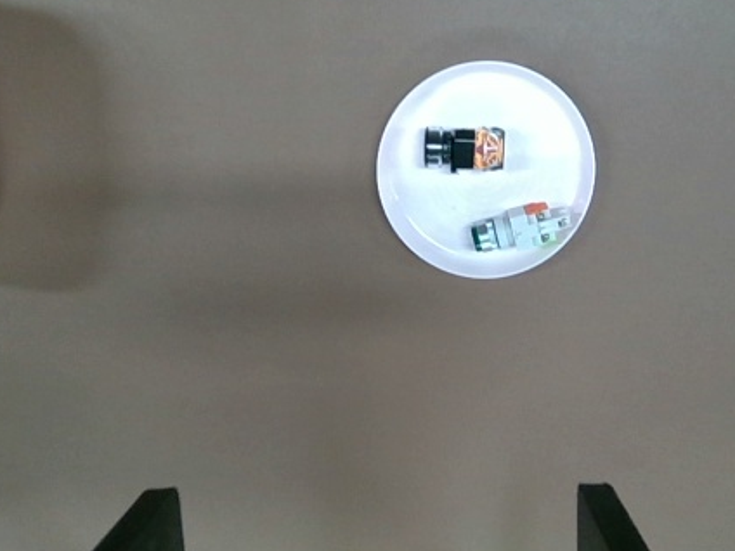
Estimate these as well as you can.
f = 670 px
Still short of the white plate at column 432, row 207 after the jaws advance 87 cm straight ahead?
no
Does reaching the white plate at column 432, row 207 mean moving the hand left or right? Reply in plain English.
Right for the white plate at column 432, row 207.
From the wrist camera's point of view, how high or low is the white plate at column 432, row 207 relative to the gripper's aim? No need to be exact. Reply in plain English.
Jog 5 cm up.
